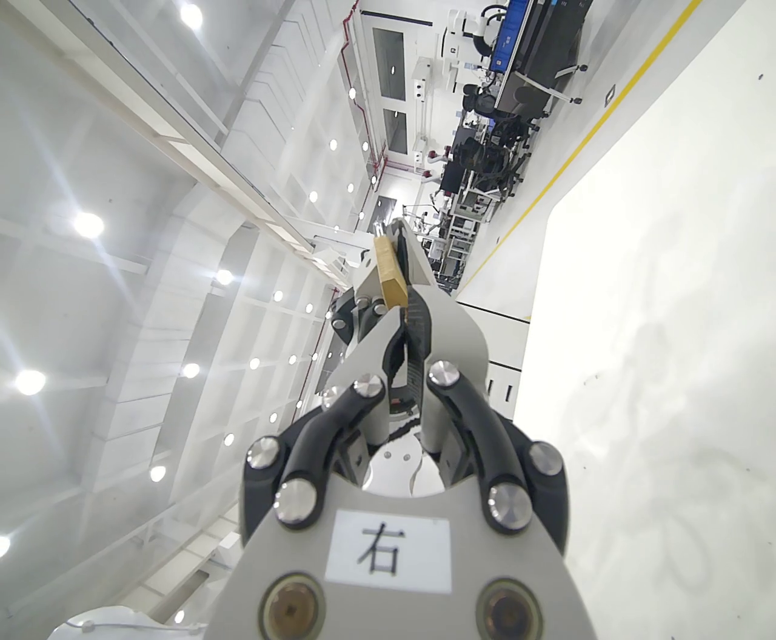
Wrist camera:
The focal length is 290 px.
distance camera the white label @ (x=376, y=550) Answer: About 5.0 cm.
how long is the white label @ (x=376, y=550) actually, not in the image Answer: About 2.2 cm.
